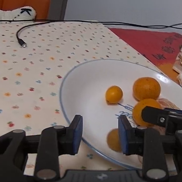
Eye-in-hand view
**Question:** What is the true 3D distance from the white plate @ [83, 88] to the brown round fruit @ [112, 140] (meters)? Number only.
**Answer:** 0.088

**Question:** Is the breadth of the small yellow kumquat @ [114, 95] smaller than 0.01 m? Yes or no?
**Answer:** no

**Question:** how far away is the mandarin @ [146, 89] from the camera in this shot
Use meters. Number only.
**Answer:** 0.271

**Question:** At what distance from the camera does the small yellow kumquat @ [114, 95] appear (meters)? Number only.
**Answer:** 0.260

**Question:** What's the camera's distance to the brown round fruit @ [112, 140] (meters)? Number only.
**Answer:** 0.197

